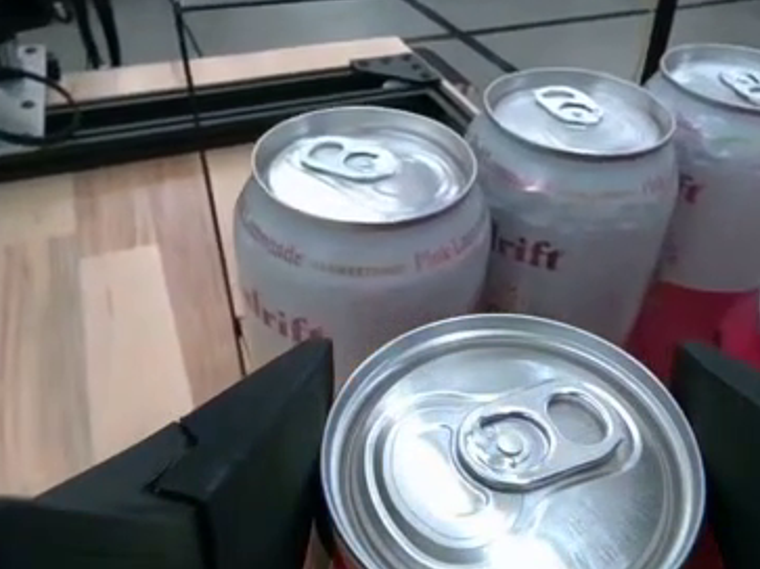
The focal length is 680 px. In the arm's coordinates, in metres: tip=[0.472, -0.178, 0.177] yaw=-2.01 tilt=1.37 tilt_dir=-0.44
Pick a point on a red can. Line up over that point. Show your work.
Red can: at (509, 450)
Spot straight below the gripper: (506, 370)
Offset right in the image ≈ -0.002 m
Offset up in the image ≈ -0.020 m
Image right, in the arm's axes = (cos(yaw), sin(yaw)) = (cos(-2.01), sin(-2.01)) = (-0.425, -0.905)
Image up, in the arm's axes = (-sin(yaw), cos(yaw)) = (0.905, -0.425)
Move = offset right × image right + offset up × image up = -0.002 × (-0.425, -0.905) + (-0.020) × (0.905, -0.425) = (-0.017, 0.010) m
New position = tip + move = (0.472, -0.178) + (-0.017, 0.010) = (0.455, -0.168) m
Length of the move = √((-0.017)² + 0.010²) = 0.01972 m
Lined up to begin with (within 0.02 m)? 0.01972 < 0.02, so yes
